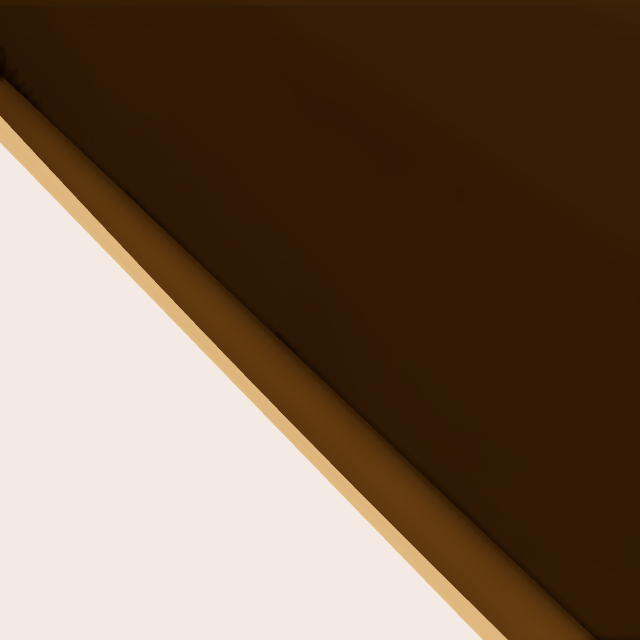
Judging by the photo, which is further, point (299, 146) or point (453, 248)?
point (299, 146)

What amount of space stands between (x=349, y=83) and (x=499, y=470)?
240mm

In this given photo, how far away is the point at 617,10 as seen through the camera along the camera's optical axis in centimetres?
6.1

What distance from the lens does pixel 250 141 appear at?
0.181 meters

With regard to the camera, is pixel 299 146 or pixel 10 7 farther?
pixel 10 7

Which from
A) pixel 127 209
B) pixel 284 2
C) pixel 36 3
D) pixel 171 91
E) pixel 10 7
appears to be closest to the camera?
pixel 284 2

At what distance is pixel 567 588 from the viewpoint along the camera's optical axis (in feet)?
1.106

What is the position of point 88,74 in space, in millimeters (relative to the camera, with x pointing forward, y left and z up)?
(295, 174, 184)

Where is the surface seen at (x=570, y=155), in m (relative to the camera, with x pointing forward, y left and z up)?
(0.082, -0.052, 0.034)

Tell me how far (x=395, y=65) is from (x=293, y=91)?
48 millimetres

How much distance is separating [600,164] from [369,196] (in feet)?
0.252

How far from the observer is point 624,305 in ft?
0.321

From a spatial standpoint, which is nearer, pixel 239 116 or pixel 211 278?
pixel 239 116

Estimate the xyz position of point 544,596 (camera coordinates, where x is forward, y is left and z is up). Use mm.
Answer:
(411, -235, -289)

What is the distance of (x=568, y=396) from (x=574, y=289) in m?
0.055

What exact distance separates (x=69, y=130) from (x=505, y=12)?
661 mm

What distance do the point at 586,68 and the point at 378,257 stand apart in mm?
105

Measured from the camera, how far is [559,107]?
0.077 metres

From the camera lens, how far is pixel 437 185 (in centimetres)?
11.5

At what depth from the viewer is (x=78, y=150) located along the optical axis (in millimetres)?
626

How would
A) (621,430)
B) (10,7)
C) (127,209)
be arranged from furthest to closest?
(127,209) > (10,7) > (621,430)

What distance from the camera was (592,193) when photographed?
0.084 metres

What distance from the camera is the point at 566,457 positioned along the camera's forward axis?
17.5 centimetres
